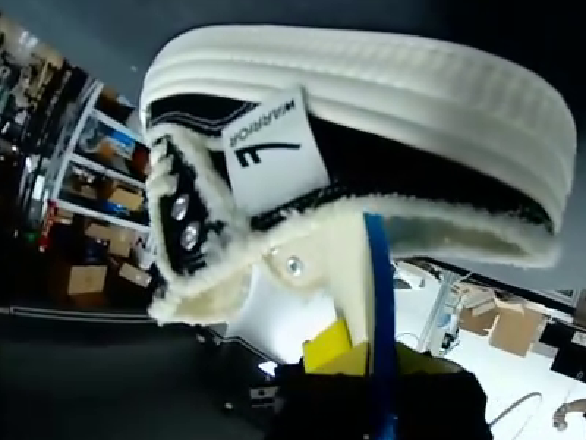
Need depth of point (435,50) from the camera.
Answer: roughly 7 centimeters
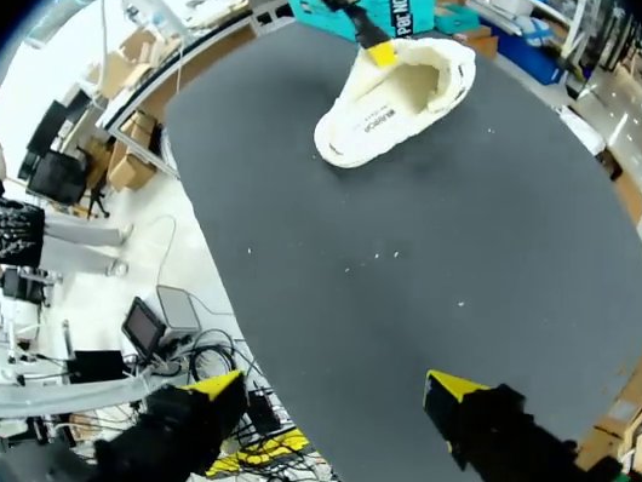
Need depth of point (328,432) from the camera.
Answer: roughly 24 centimeters
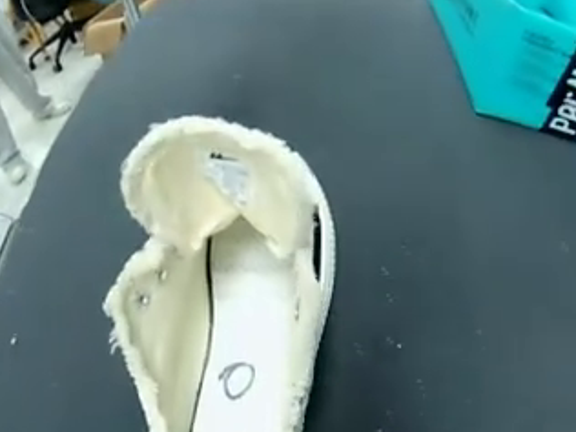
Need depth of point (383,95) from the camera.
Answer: roughly 40 centimeters
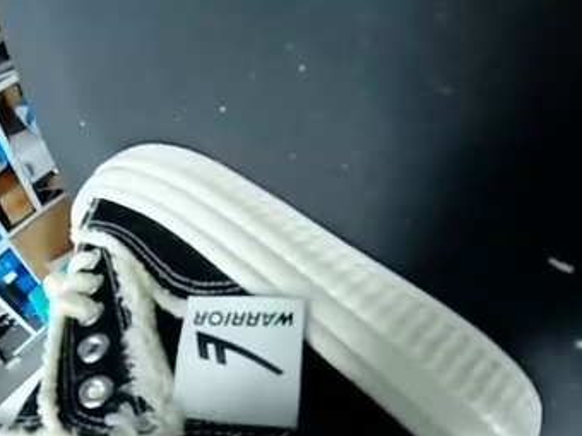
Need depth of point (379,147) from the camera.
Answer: roughly 9 centimeters
